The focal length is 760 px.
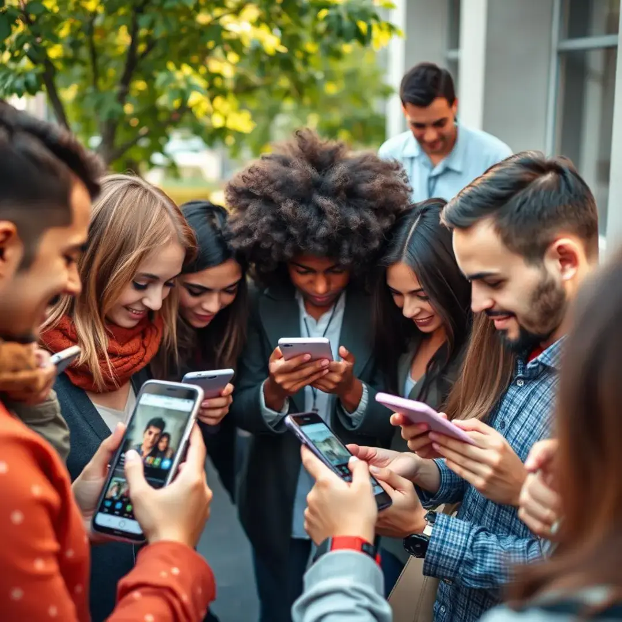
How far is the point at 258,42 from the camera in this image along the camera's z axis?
14.5 feet

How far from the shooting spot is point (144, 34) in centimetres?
444

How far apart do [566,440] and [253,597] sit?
3.29 meters

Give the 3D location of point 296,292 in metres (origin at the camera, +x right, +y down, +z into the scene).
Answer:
(-0.06, -0.08, 3.18)

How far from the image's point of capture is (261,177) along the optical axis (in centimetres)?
298

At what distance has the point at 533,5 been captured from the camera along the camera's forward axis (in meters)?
5.23

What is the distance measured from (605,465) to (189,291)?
2088 millimetres

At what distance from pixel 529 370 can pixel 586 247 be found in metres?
0.35

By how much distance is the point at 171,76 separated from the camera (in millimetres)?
4008

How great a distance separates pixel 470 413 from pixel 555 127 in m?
3.70

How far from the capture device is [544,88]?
5.36 metres

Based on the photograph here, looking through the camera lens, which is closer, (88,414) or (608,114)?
(88,414)

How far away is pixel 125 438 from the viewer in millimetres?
1852

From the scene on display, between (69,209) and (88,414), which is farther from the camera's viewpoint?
(88,414)

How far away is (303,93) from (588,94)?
6.03 ft

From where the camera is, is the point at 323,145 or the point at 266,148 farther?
the point at 266,148

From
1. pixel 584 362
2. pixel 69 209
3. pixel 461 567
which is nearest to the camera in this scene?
pixel 584 362

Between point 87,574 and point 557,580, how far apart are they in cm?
87

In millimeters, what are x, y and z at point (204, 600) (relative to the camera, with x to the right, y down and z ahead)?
(-207, 561, 1479)

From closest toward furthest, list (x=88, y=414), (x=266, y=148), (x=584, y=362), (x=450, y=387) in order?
(x=584, y=362) → (x=88, y=414) → (x=450, y=387) → (x=266, y=148)

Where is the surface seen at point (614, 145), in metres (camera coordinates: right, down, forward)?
(1.37, -0.74, 3.44)

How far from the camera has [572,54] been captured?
5137 millimetres

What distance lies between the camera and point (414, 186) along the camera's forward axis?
5.14m
